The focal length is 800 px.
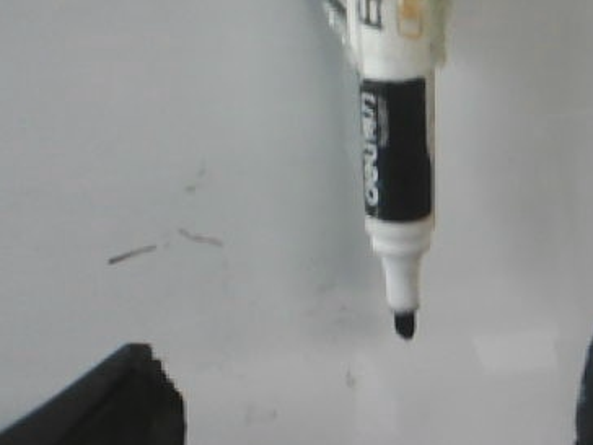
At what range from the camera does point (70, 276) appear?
0.635 feet

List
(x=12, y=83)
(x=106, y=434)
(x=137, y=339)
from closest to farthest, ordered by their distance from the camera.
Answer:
1. (x=106, y=434)
2. (x=12, y=83)
3. (x=137, y=339)

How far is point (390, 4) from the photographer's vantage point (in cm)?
14.0

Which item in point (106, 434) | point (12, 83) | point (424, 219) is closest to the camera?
point (106, 434)

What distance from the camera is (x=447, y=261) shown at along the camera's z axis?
0.640 ft

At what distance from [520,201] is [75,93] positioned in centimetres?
10.4

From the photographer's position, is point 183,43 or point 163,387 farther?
point 183,43

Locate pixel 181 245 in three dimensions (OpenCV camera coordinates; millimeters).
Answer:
(-27, 5, 191)

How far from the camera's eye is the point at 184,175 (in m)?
0.184

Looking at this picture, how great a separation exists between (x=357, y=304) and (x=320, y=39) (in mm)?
66

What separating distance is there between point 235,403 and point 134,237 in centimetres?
5.3

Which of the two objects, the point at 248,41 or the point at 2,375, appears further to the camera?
the point at 2,375

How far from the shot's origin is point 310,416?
0.701ft

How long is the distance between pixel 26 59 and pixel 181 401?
87mm

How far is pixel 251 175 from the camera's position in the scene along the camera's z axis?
0.184m

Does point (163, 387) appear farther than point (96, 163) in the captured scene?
No

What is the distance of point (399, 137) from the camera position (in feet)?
0.480

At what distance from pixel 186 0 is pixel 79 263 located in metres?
0.066

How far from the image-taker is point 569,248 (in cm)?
19.4

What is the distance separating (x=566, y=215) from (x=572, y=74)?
3.5 cm

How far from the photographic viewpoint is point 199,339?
0.664 feet

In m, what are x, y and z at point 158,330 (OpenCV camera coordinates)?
(-0.033, 0.026, 0.200)

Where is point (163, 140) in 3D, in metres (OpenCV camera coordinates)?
(-0.029, -0.018, 0.180)
